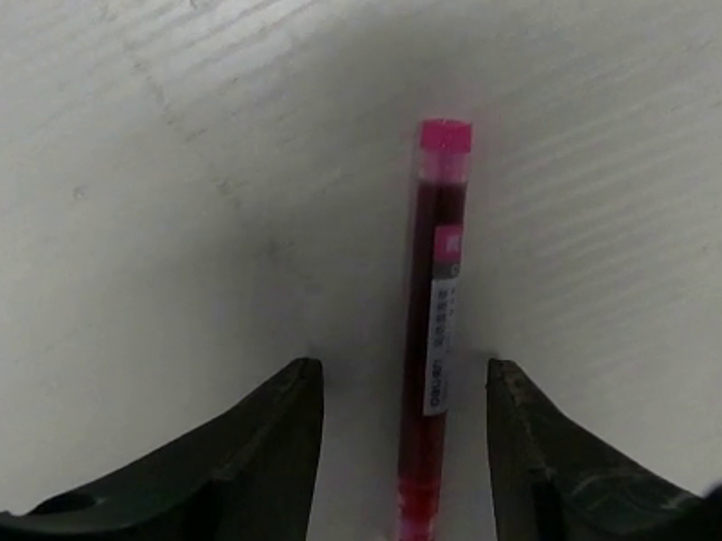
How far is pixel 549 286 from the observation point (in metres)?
0.144

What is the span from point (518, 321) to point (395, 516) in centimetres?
5.5

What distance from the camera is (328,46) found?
13.0 centimetres

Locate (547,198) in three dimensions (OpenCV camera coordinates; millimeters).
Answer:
(37, -14, 138)

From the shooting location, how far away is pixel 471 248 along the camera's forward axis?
0.464 feet

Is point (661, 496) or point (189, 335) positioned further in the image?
point (189, 335)

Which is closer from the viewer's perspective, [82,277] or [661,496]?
[661,496]

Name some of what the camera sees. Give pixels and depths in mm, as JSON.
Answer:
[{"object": "red pen", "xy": [427, 433], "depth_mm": 148}]

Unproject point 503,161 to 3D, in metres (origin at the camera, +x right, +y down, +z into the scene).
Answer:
(0.028, -0.021, 0.136)

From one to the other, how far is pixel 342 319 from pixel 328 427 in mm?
26

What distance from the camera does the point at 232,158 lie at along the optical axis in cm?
13.7

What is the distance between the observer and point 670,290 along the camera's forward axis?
5.67 inches

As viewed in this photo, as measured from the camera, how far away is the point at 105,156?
0.137 metres

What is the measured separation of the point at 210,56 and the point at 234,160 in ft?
0.061

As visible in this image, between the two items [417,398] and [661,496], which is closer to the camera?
[661,496]

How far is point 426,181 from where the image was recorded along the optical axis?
133 mm

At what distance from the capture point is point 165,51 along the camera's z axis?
0.429 ft
